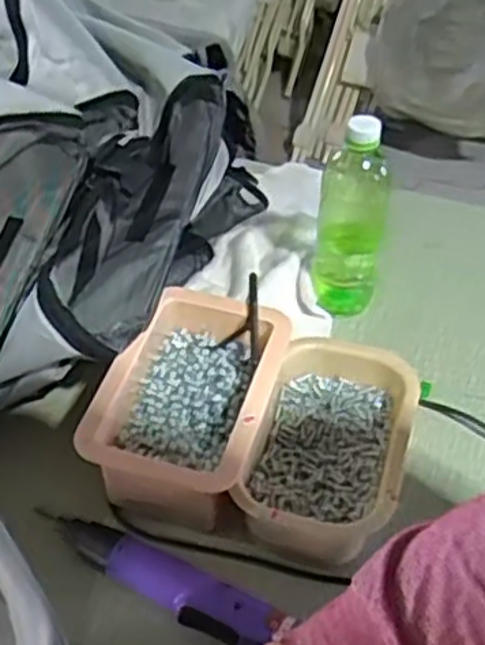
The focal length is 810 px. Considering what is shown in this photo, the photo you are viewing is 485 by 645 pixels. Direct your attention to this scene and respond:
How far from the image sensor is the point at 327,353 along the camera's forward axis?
74.8cm

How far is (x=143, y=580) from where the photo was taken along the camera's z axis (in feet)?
2.052

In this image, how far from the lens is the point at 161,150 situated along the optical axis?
2.498 ft

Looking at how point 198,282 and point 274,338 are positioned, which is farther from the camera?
point 198,282

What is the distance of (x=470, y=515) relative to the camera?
15.39 inches

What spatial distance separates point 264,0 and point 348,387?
2251 millimetres

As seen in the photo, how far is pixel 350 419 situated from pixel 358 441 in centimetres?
2.5

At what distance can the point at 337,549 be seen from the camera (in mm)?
641

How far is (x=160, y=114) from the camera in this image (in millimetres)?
793

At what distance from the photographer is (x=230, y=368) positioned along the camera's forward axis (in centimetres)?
74.7

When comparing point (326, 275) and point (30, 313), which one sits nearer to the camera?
point (30, 313)

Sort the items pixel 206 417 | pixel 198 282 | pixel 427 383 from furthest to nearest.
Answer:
pixel 198 282 → pixel 427 383 → pixel 206 417

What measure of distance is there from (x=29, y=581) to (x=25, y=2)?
0.635 metres

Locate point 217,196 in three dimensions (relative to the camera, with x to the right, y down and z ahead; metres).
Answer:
(-0.030, -0.138, 0.929)

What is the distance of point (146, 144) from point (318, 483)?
0.329 meters

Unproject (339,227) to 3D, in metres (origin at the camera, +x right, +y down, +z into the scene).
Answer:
(0.099, -0.096, 0.877)

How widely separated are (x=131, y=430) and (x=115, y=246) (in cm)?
16.5

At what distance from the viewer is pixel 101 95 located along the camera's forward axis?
0.782 m

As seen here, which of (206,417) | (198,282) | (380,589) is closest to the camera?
(380,589)

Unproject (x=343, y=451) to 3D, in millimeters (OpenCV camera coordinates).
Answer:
(88, 114, 722)

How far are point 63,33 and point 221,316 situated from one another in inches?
12.97

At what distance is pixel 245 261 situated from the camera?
931 millimetres

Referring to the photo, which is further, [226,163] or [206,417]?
[226,163]
